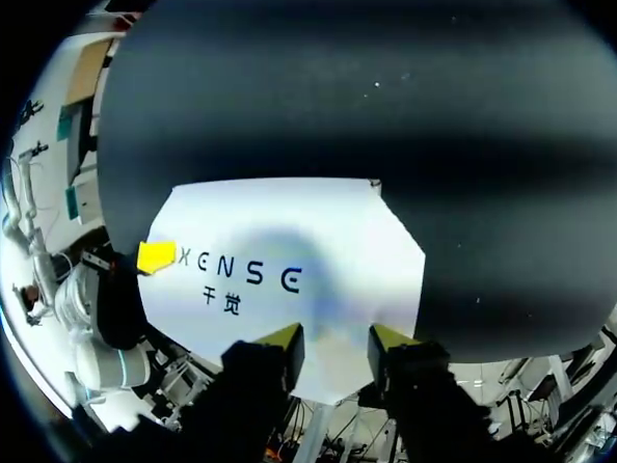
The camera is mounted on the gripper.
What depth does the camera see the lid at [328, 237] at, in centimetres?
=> 13.3 cm
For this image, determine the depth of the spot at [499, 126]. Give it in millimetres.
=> 104 mm
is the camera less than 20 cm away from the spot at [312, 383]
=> Yes
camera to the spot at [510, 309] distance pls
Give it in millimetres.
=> 138 mm
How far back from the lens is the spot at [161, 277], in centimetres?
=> 17.7 cm
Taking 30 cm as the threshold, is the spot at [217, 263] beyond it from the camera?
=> No
